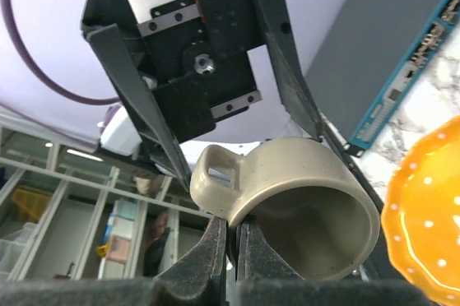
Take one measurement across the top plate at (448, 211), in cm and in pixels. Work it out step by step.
Real size ≈ 18.9 cm
Edge pixels: (447, 122), (447, 305)
Apparent size = 305 − 122 = 183 px
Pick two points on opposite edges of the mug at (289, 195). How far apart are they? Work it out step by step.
Real size ≈ 8.5 cm
Edge pixels: (217, 145), (371, 251)
Apparent size = √((371 − 217)² + (251 − 145)²) = 187 px
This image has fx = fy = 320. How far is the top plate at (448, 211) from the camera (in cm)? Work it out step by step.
Distance from the camera = focal length × real size / apparent size = 320 × 18.9 / 183 = 33.0 cm
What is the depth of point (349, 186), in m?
0.12
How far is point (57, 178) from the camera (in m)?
2.57
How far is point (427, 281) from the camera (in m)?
0.33
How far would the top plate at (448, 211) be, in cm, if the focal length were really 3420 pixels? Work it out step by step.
Distance from the camera = focal length × real size / apparent size = 3420 × 18.9 / 183 = 353.2 cm
